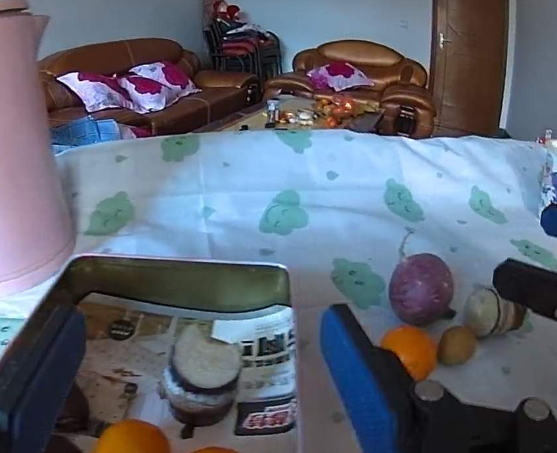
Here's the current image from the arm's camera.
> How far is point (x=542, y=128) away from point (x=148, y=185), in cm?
Looks like 370.9 cm.
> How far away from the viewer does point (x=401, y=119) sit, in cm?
It's 318.3 cm away.
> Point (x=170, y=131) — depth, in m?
Depth: 2.392 m.
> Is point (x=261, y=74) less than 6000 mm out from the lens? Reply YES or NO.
YES
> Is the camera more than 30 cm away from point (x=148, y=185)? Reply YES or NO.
YES
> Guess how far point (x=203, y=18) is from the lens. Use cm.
The camera is 416.6 cm from point (x=203, y=18).
